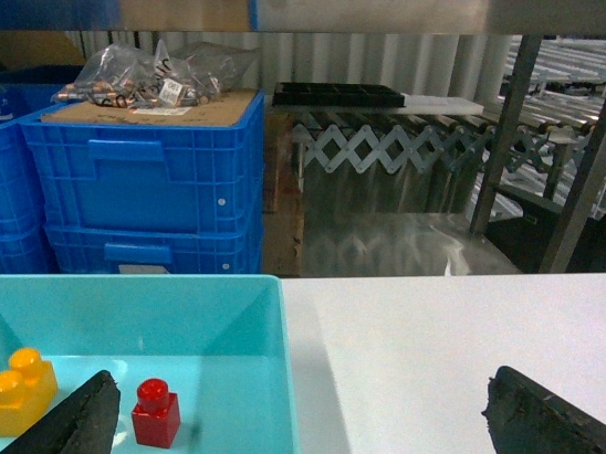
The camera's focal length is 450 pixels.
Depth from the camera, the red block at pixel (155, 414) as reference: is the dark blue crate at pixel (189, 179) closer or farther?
Farther.

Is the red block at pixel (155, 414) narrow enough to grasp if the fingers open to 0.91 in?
No.

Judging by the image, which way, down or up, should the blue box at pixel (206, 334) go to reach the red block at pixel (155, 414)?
Down.

